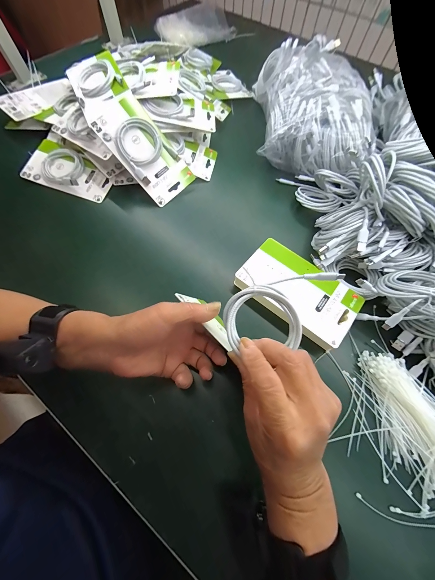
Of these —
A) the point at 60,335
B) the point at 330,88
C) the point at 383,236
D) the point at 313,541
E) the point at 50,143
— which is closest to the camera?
the point at 313,541

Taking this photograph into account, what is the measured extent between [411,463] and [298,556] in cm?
19.6

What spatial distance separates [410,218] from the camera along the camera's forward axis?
0.310 metres

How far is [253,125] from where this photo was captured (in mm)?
595

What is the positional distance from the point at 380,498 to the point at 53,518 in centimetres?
35.9

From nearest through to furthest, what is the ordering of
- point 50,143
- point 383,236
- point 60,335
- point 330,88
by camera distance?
point 60,335 < point 383,236 < point 330,88 < point 50,143

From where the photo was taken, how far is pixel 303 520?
0.614ft

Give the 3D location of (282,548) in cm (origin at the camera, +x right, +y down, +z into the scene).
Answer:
(5.3, 21.4, 18.6)

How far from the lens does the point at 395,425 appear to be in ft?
0.947

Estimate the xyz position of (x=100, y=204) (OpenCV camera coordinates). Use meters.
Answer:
(-0.237, -0.173, 0.456)

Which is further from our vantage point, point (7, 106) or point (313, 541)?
point (7, 106)

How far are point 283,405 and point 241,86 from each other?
0.740m

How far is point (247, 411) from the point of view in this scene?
211 mm

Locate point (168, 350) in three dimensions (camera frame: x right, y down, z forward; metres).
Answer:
(-0.059, 0.073, 0.274)

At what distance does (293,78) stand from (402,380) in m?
0.553

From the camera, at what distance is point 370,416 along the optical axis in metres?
0.300

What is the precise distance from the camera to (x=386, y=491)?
0.266m

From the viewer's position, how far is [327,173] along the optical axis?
1.304 ft

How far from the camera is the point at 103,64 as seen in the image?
43.5cm

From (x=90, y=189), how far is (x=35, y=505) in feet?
1.589

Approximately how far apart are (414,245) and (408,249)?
10 millimetres

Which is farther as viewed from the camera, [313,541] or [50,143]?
[50,143]

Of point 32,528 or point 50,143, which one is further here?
point 50,143
